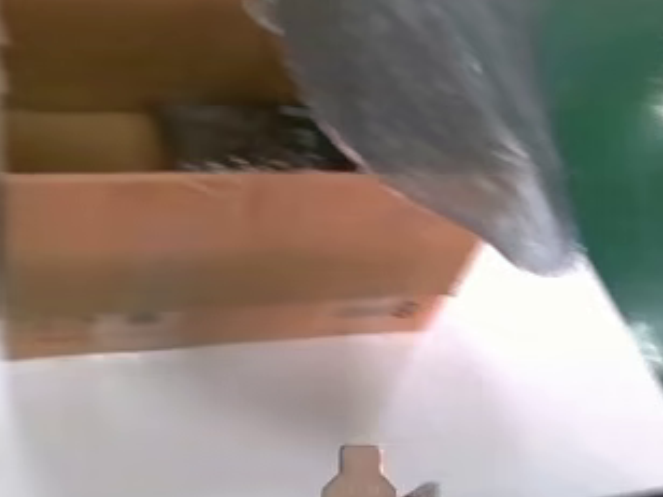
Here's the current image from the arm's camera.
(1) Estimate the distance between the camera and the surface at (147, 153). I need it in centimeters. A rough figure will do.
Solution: About 69 centimetres from the camera.
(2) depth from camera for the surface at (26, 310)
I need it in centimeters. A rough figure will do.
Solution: Somewhere near 50 centimetres.
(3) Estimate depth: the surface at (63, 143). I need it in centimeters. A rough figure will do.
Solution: About 67 centimetres from the camera.
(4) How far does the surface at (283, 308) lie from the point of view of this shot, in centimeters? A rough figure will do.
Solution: About 57 centimetres.
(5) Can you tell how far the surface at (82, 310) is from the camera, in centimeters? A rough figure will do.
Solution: Roughly 51 centimetres.
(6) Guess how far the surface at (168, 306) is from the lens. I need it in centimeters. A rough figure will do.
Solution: The surface at (168, 306) sits about 53 centimetres away.
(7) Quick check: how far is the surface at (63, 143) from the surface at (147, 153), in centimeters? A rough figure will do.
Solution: Close to 6 centimetres.
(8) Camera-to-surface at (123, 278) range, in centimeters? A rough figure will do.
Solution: Looks like 50 centimetres.
